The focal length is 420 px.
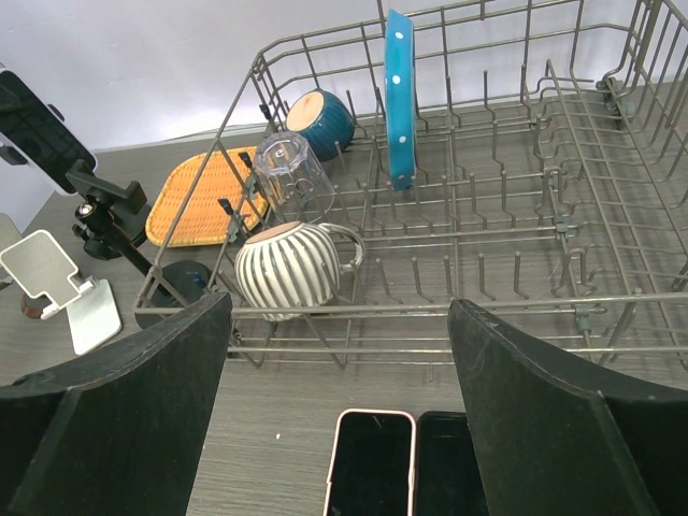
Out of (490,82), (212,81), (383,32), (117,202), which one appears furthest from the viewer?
(212,81)

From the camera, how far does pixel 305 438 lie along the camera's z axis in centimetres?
40.9

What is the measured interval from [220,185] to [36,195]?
0.463m

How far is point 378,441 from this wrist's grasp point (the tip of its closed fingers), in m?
0.277

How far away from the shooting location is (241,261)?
0.388 m

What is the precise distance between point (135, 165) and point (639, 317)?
81.5 centimetres

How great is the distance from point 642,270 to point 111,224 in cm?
55.0

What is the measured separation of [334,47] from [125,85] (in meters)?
0.420

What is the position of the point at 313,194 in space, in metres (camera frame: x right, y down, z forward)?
(-0.039, -0.076, 0.506)

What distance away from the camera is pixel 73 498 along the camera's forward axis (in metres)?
0.070

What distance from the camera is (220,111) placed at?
791 millimetres

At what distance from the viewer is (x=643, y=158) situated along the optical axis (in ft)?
1.607

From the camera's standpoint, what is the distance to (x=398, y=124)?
0.409 meters

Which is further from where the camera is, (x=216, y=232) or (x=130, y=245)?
(x=216, y=232)

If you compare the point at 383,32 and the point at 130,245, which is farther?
the point at 383,32

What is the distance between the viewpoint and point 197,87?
29.65 inches

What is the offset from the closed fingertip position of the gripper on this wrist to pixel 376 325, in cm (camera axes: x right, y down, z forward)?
(3.7, 5.6, 31.3)

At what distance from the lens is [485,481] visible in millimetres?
110

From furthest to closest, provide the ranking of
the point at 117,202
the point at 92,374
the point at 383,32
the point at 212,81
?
the point at 212,81
the point at 383,32
the point at 117,202
the point at 92,374

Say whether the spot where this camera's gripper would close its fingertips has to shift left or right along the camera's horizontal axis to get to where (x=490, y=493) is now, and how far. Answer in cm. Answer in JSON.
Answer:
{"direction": "right", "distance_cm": 4.0}

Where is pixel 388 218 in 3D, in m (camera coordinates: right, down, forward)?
(0.055, -0.050, 0.544)

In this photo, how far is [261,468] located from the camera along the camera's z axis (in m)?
0.401

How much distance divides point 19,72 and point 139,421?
38.36 inches

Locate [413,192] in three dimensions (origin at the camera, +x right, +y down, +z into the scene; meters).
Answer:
(0.089, -0.085, 0.557)

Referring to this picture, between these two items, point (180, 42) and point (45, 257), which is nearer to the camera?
point (45, 257)

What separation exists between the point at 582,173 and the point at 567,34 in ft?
0.688

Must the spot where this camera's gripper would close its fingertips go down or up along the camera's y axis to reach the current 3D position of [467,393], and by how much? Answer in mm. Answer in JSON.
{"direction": "down", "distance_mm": 24}
